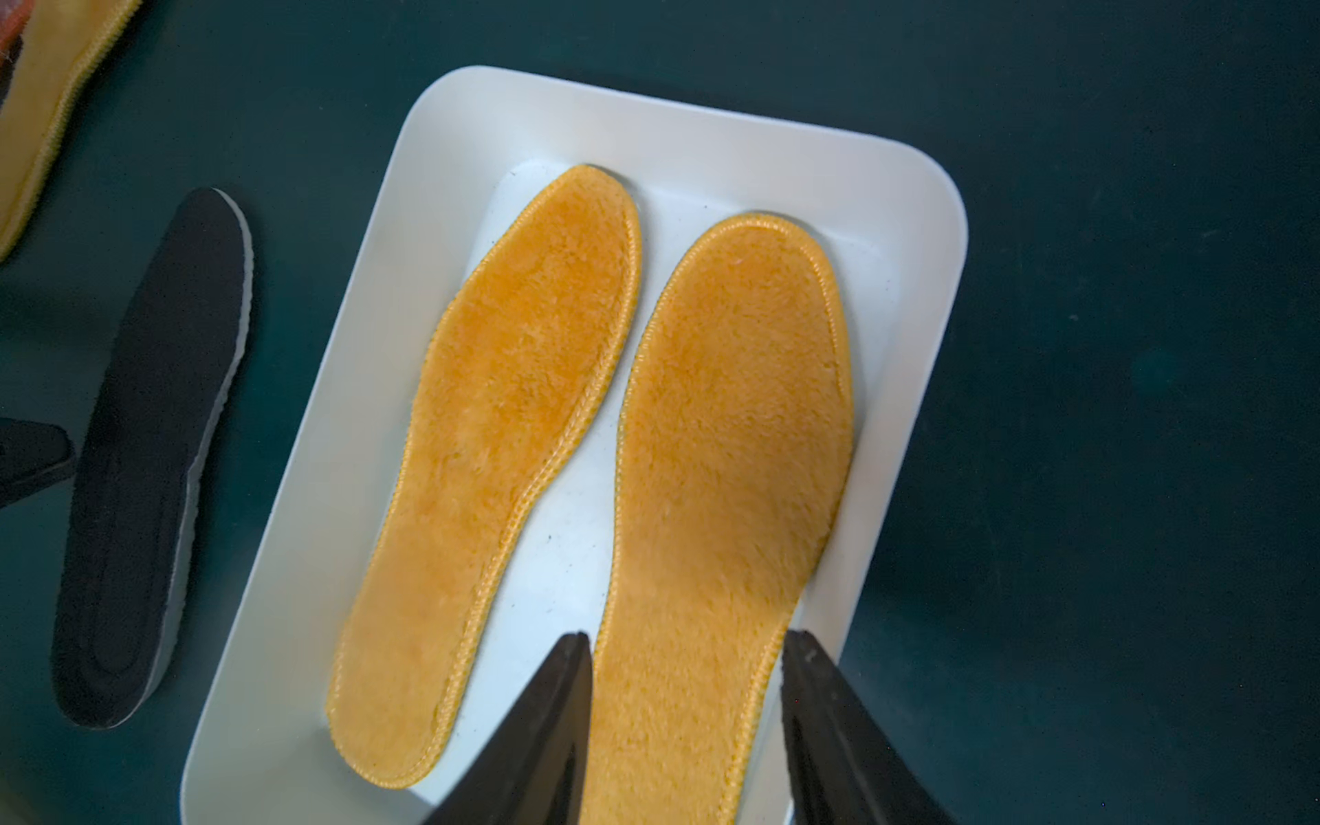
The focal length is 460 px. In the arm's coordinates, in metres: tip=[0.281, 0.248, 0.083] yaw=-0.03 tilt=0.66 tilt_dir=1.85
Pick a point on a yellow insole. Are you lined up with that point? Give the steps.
Yellow insole: pixel (538, 316)
Where the gripper would land if lowered vertically: (713, 597)
Offset right in the image ≈ -0.070 m
Offset up in the image ≈ 0.097 m
Image right, in the arm's axes = (cos(yaw), sin(yaw)) = (cos(-0.03), sin(-0.03)) = (1.000, -0.030)
Image up, in the arm's axes = (-sin(yaw), cos(yaw)) = (0.030, 1.000)
Move = offset right × image right + offset up × image up = -0.070 × (1.000, -0.030) + 0.097 × (0.030, 1.000) = (-0.067, 0.099) m
New position = tip + move = (0.281, 0.248) + (-0.067, 0.099) = (0.214, 0.347) m
Length of the move = √((-0.067)² + 0.099²) = 0.120 m
Lined up (within 0.02 m)? 0.120 ≥ 0.02, so no
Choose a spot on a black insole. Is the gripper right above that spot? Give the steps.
Black insole: pixel (176, 353)
Where the gripper would land if lowered vertically: (713, 597)
Offset right in the image ≈ -0.280 m
Offset up in the image ≈ 0.094 m
Image right, in the arm's axes = (cos(yaw), sin(yaw)) = (cos(-0.03), sin(-0.03)) = (1.000, -0.030)
Image up, in the arm's axes = (-sin(yaw), cos(yaw)) = (0.030, 1.000)
Move = offset right × image right + offset up × image up = -0.280 × (1.000, -0.030) + 0.094 × (0.030, 1.000) = (-0.277, 0.102) m
New position = tip + move = (0.281, 0.248) + (-0.277, 0.102) = (0.004, 0.350) m
Length of the move = √((-0.277)² + 0.102²) = 0.295 m
Lined up (within 0.02 m)? 0.295 ≥ 0.02, so no
